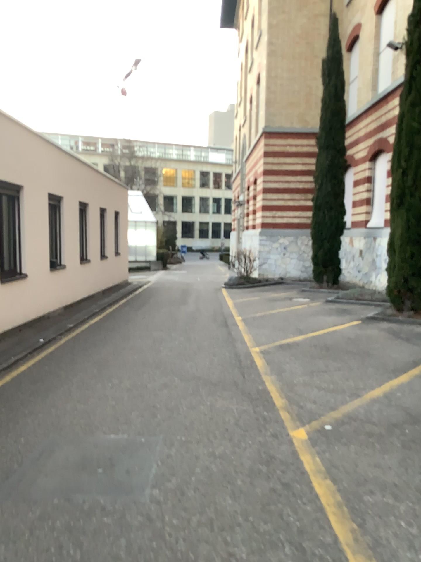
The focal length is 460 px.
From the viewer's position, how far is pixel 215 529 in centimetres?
268

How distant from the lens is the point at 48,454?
360cm

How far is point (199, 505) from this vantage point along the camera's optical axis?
9.55ft

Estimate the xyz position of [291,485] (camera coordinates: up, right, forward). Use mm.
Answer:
(-1424, 556, 3115)

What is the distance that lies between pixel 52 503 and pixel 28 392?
2.16m

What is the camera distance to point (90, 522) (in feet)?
8.90

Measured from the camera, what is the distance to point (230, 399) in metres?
4.76

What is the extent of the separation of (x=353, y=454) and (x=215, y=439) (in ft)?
3.66

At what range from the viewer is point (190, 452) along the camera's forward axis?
12.0 ft

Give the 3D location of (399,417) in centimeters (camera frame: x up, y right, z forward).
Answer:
(-131, 175, 425)

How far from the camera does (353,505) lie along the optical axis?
288 centimetres

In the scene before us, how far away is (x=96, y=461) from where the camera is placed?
349 cm

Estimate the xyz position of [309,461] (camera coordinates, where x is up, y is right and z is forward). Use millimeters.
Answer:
(-1397, 748, 3451)

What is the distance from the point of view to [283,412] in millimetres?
4359
